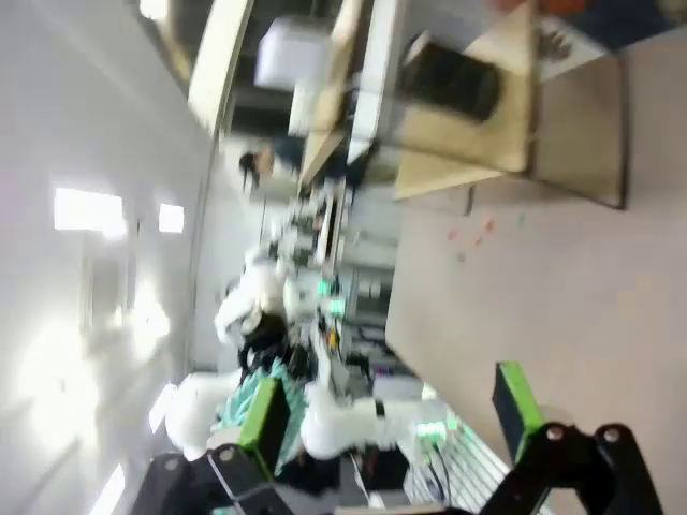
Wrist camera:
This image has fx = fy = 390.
true distance point (202, 290) to point (529, 258): 19.9 ft
point (61, 219) / point (76, 387) distance: 4.1 ft
front-most of point (61, 219), point (529, 258): point (529, 258)
point (50, 293) range from camera: 6.5 ft
point (12, 297) distance to camera: 5.1 ft
estimated 3D distance, point (50, 293) to point (379, 202): 9.9 ft
